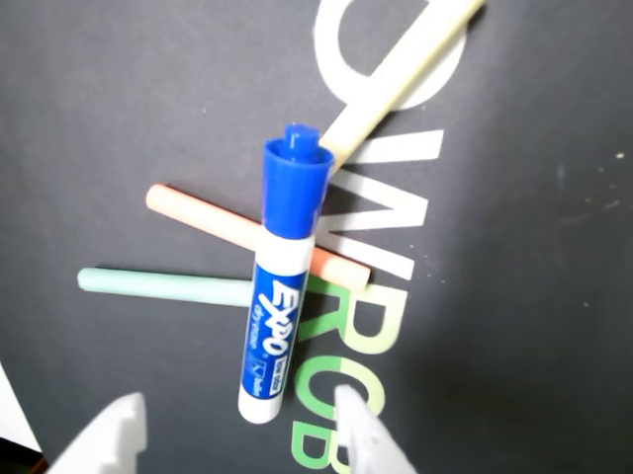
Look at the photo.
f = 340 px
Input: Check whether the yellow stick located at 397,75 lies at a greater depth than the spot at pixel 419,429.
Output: No.
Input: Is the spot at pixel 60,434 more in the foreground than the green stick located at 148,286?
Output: No.
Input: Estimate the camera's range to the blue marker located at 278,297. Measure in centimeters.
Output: ~10.3 cm.
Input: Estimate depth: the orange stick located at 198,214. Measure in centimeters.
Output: ~11.7 cm.
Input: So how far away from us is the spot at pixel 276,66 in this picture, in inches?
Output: ~3.9 in.
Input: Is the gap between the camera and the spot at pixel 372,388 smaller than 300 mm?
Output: Yes.
